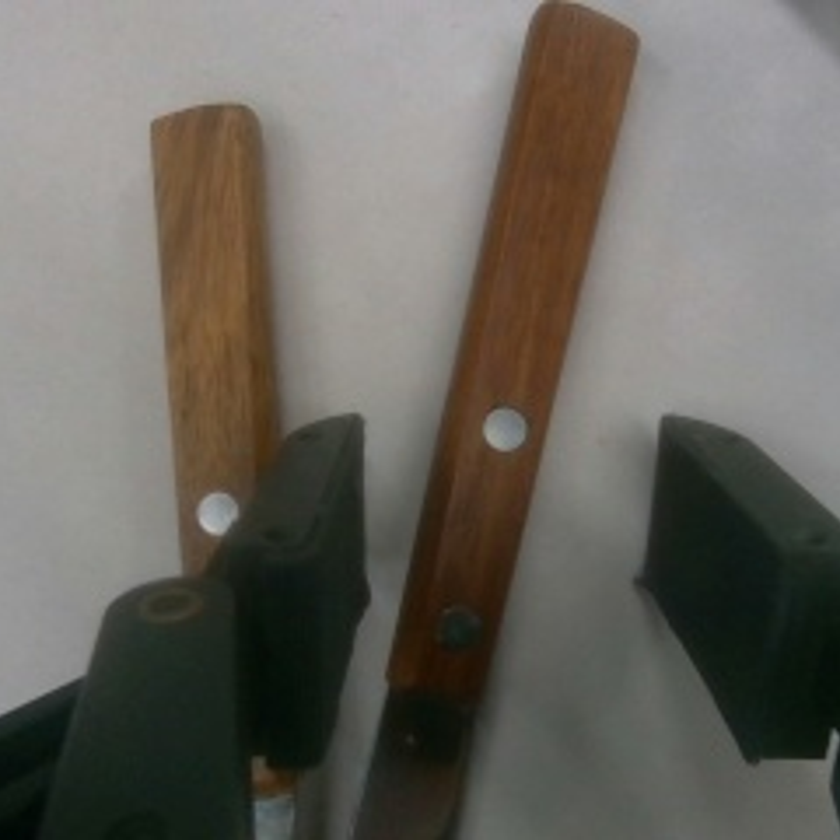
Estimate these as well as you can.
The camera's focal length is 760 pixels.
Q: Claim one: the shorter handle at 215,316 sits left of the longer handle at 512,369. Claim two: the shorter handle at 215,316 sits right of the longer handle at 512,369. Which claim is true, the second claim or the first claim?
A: the first claim
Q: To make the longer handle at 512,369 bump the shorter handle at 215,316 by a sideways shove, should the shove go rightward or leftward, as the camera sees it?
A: leftward
